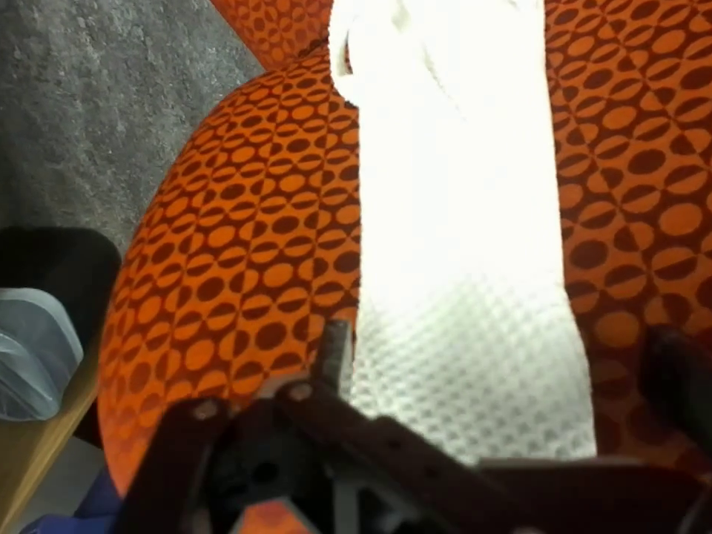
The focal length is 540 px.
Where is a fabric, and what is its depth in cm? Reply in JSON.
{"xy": [463, 222], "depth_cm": 19.6}
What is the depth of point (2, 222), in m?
1.379
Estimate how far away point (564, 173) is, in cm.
20.5
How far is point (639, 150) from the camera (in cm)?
19.6
